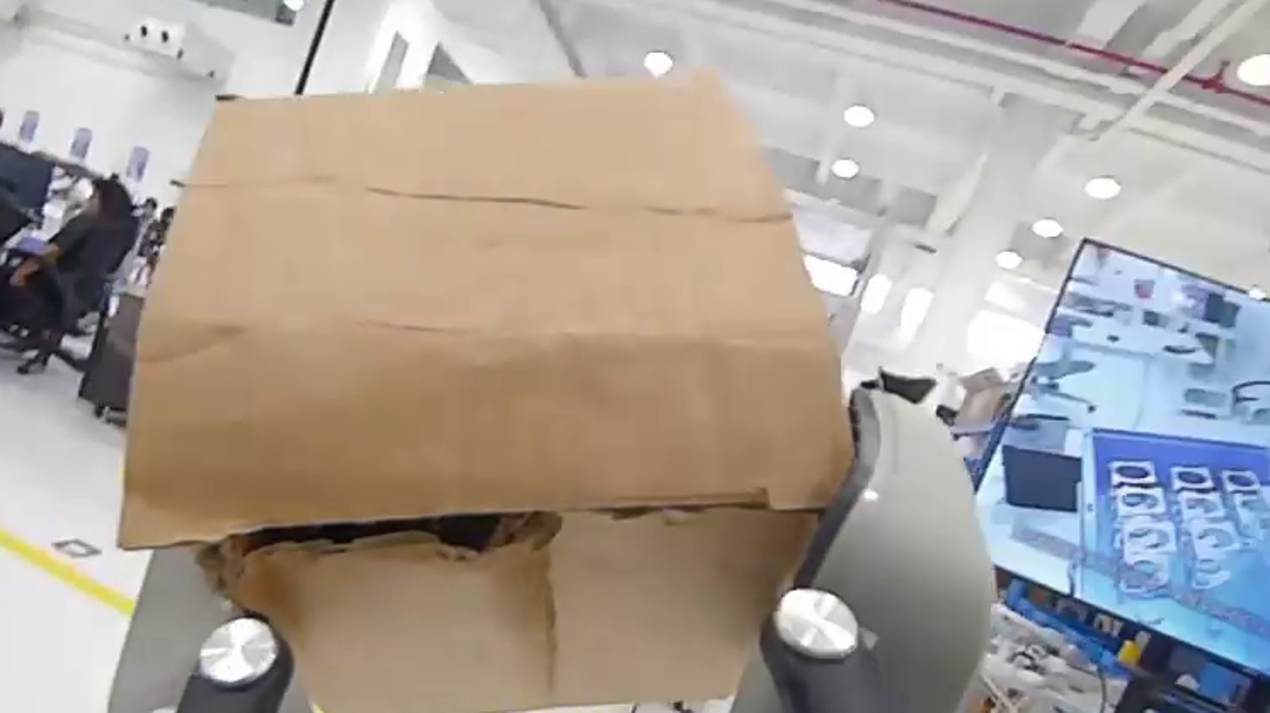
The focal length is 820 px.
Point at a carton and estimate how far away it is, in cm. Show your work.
Location: (472, 376)
Edges: (129, 424), (839, 378)
Size in the image = √((839 − 129)² + (424 − 378)²) = 711 px
Actual size ≈ 7.9 cm
Depth = focal length × actual size / size in the image = 820 × 7.9 / 711 = 9.1 cm
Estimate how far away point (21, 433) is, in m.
3.534
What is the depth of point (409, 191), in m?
0.108
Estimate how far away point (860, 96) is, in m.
5.823
